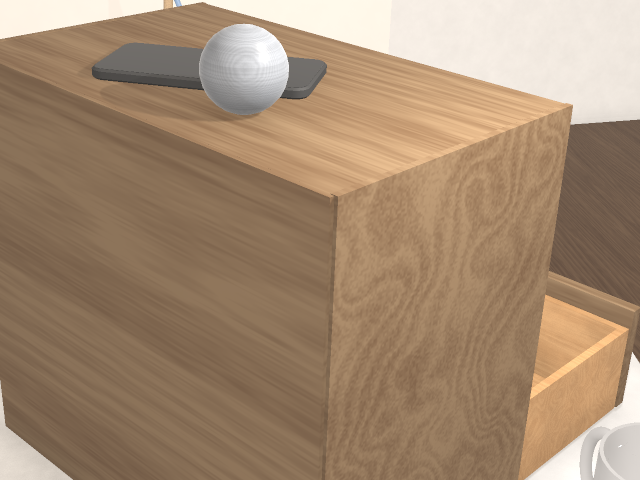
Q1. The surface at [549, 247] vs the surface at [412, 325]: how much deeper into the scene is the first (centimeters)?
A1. 10.4 centimeters

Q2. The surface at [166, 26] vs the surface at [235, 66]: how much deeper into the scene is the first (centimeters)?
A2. 23.4 centimeters

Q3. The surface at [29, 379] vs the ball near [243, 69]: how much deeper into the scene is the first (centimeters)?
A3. 24.2 centimeters

